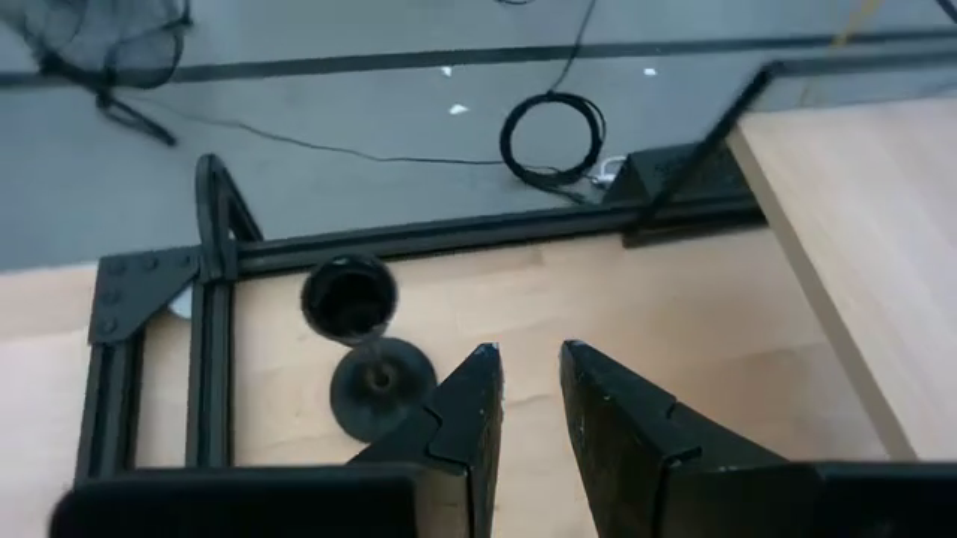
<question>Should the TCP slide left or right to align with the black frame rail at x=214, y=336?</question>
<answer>Left, judging by the image.</answer>
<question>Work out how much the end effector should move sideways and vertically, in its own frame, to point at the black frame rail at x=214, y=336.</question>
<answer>Move 7.0 inches left and 3.3 inches down.</answer>
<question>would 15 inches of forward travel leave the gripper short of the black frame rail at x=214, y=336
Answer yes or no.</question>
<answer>No.</answer>
